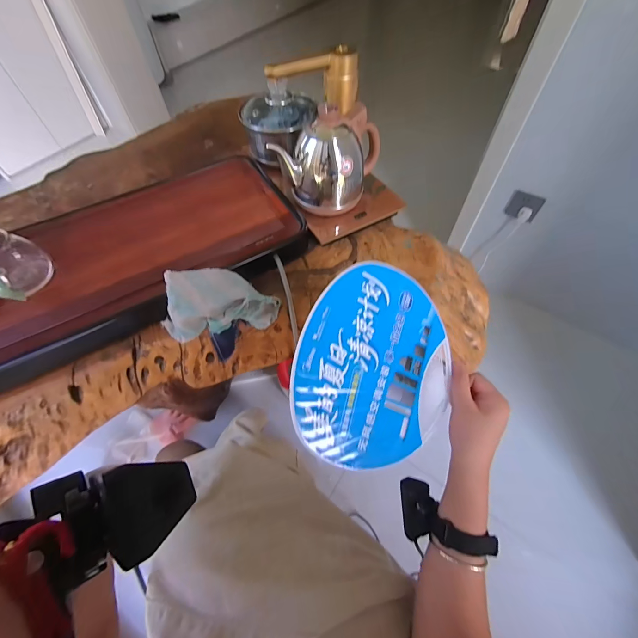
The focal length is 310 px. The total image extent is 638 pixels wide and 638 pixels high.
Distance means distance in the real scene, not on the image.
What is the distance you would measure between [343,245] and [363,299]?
10.66 inches

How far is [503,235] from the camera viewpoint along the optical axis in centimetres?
106.7

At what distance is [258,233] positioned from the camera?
548mm

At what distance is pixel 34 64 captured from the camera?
161.6cm

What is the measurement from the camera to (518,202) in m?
0.966

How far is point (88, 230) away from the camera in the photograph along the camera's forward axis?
1.761ft

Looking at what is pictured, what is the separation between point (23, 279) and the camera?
0.490 m

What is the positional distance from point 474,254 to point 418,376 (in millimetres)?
952

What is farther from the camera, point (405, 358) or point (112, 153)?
point (112, 153)

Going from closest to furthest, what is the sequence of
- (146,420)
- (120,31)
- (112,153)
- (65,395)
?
(65,395) < (112,153) < (146,420) < (120,31)

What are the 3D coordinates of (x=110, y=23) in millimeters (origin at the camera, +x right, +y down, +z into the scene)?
(-1034, -1465, 1548)

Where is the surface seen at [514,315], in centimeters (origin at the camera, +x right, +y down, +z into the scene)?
(79.2, -1.6, 126.5)

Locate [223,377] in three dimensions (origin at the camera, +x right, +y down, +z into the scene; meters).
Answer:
(-0.178, 0.110, 0.584)

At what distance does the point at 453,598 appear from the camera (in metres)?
0.343

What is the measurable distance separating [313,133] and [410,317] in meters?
0.348

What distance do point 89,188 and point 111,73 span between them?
1517mm

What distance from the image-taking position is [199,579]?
1.085 ft

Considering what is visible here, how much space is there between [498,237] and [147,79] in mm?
2083

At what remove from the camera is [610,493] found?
42.12 inches

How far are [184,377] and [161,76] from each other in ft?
8.353

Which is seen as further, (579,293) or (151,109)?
(151,109)

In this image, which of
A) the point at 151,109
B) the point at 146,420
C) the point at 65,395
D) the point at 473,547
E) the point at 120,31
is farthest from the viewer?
the point at 151,109

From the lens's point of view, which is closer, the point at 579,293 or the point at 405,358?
the point at 405,358
